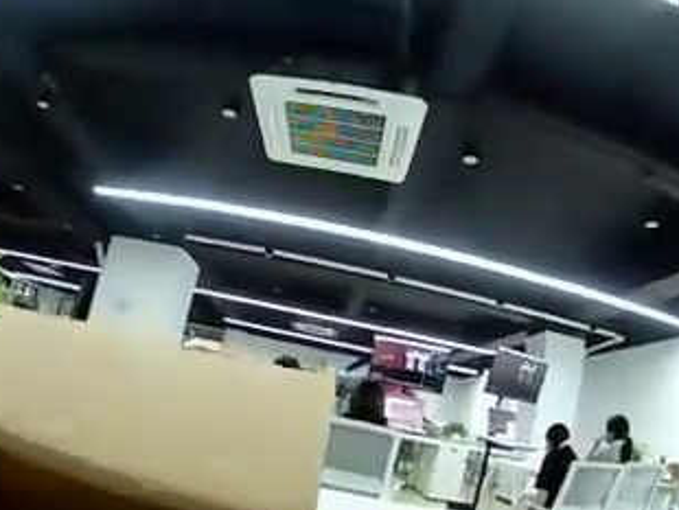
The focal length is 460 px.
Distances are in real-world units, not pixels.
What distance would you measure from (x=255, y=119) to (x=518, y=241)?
2527mm

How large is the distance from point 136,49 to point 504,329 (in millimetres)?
5051

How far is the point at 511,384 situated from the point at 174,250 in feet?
13.138

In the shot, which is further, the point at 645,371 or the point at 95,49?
the point at 645,371

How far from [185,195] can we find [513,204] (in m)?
2.926

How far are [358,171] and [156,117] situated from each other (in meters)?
1.512

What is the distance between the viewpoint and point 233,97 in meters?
2.853

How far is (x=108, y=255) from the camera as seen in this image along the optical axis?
5.092m

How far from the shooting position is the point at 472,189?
341.4cm

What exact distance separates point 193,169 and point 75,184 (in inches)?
60.74

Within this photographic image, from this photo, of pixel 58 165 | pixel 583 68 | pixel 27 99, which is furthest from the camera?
pixel 58 165

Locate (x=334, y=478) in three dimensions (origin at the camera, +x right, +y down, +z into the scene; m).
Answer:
(-0.009, 1.219, 2.329)

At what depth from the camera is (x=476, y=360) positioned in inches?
217.07

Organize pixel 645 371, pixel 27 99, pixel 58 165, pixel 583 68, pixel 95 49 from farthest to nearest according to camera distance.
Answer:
pixel 645 371
pixel 58 165
pixel 27 99
pixel 95 49
pixel 583 68

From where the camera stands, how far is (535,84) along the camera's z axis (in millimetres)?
2313

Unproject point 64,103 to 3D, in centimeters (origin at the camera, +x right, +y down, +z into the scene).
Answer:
(-203.5, -124.3, 295.6)

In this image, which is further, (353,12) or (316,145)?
(316,145)

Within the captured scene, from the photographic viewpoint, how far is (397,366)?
11.820 feet

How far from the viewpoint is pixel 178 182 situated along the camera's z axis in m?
4.007

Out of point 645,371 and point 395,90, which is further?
point 645,371

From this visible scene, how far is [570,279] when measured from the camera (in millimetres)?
4483

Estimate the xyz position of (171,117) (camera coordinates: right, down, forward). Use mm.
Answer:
(-1175, -1034, 3097)

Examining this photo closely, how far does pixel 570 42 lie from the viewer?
1966 millimetres
